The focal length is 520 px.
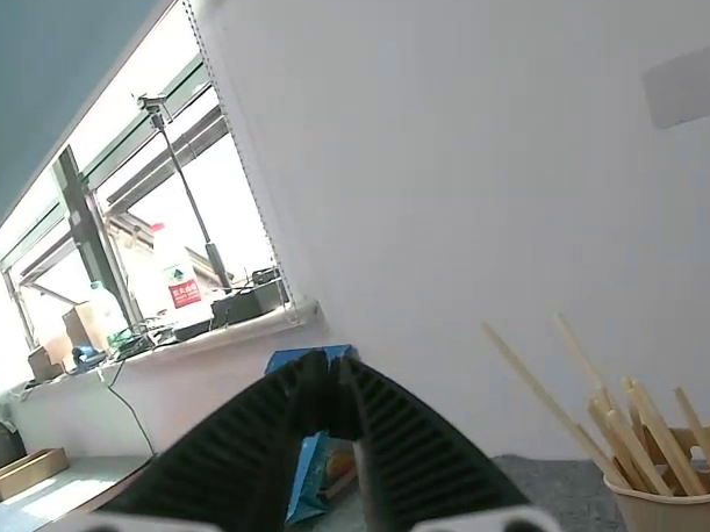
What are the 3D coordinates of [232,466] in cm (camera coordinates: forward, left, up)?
(8.8, 2.0, -3.3)

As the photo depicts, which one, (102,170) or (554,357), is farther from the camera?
(102,170)

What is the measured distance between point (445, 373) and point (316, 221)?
0.286m

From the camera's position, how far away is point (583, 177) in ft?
1.718

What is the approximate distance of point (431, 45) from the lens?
0.596 m

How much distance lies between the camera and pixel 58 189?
1534mm

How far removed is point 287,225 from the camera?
81.5cm

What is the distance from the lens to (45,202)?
1.599 metres

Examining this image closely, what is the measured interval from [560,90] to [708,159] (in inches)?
5.76

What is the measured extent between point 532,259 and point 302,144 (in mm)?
369

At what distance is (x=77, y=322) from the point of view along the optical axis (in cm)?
145.3

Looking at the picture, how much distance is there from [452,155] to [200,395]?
768mm

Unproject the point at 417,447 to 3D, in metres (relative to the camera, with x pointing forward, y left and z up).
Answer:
(0.092, -0.011, -0.032)

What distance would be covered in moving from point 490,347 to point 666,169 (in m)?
0.286

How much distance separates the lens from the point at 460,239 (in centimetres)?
63.3

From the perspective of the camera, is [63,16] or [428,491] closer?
[428,491]

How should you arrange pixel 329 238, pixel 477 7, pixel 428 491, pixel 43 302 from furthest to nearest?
pixel 43 302, pixel 329 238, pixel 477 7, pixel 428 491

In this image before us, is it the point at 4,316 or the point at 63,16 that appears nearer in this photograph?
the point at 63,16

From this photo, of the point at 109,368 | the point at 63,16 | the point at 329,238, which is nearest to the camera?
the point at 329,238

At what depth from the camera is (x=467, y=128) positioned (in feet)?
1.932

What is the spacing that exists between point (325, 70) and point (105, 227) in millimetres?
1021

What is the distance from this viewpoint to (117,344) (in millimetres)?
1430

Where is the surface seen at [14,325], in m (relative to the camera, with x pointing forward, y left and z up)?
(1.923, 1.221, -0.215)
